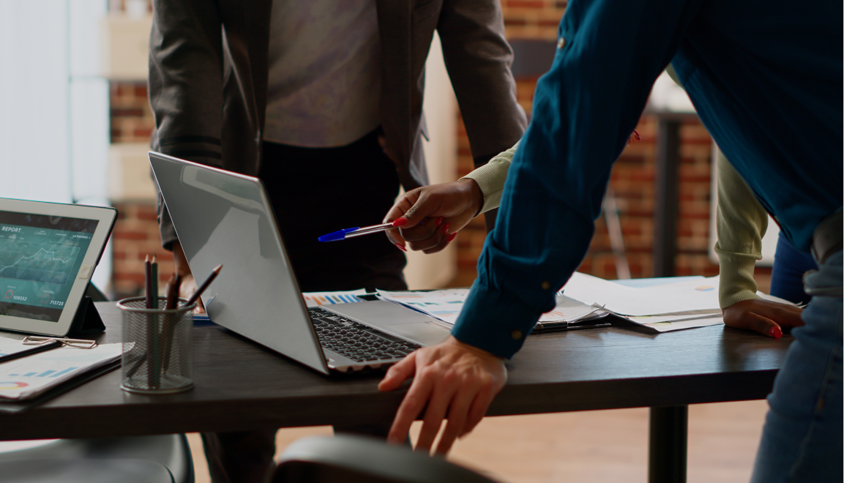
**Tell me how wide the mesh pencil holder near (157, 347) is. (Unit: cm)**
roughly 7.1 centimetres

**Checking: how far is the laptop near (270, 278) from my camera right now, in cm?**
Roughly 104.2 centimetres.

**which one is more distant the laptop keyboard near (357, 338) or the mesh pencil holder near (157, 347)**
The laptop keyboard lies farther out.

